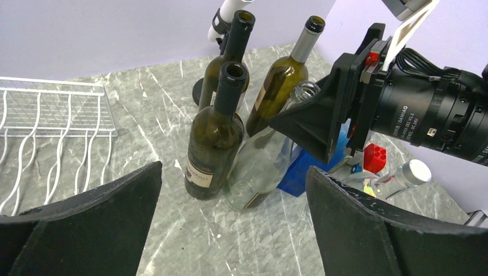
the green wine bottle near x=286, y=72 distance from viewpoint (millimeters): 432
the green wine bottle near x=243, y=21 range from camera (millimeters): 318
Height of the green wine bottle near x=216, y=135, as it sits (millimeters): 291
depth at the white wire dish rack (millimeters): 488
